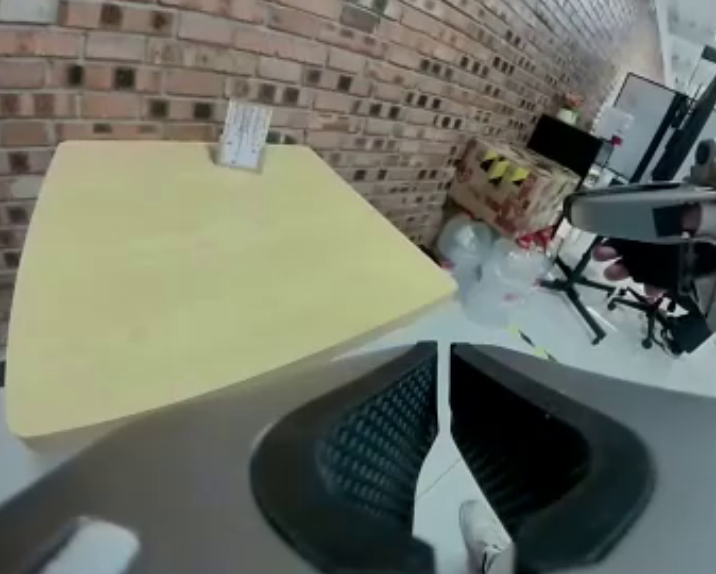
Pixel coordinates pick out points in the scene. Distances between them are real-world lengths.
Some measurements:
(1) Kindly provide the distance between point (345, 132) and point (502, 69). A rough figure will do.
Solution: 31in
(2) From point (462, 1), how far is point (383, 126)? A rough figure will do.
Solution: 20in
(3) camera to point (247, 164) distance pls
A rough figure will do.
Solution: 26in
